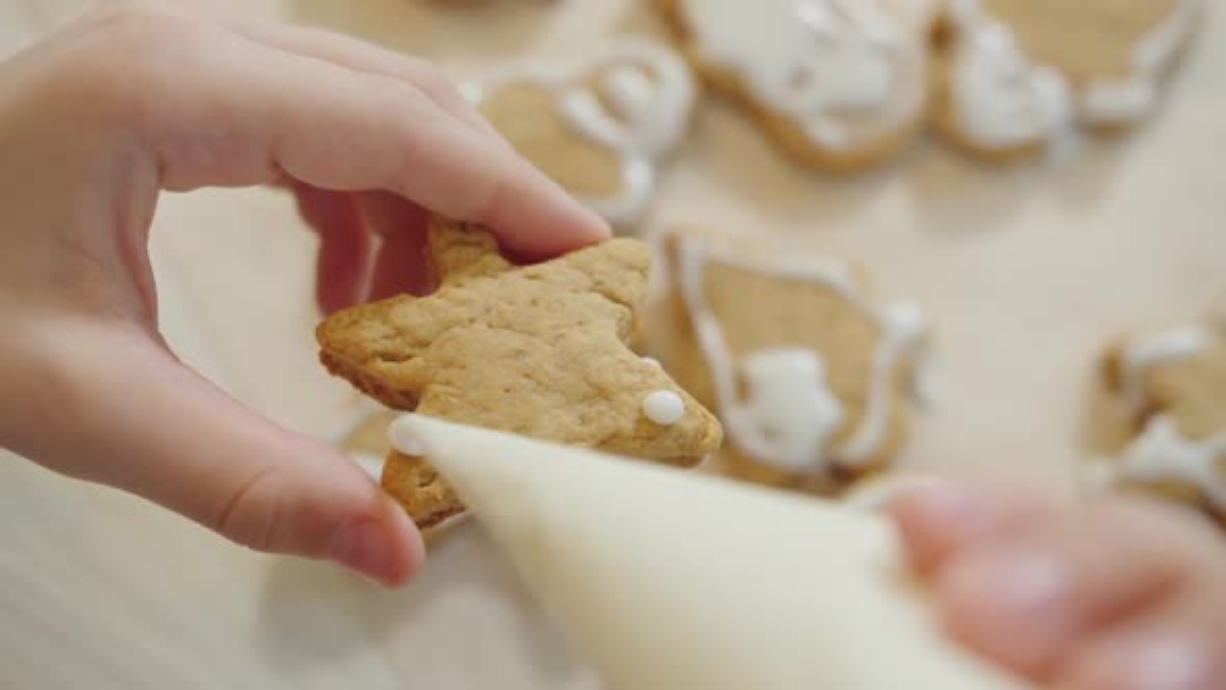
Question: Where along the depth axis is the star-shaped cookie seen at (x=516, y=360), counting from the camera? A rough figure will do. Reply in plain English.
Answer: The camera is separated from the star-shaped cookie seen at (x=516, y=360) by 10 in.

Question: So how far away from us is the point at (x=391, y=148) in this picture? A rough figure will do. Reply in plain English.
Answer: Measured from the camera, the point at (x=391, y=148) is 10 in away.

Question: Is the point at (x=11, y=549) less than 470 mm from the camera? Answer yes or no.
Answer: Yes.

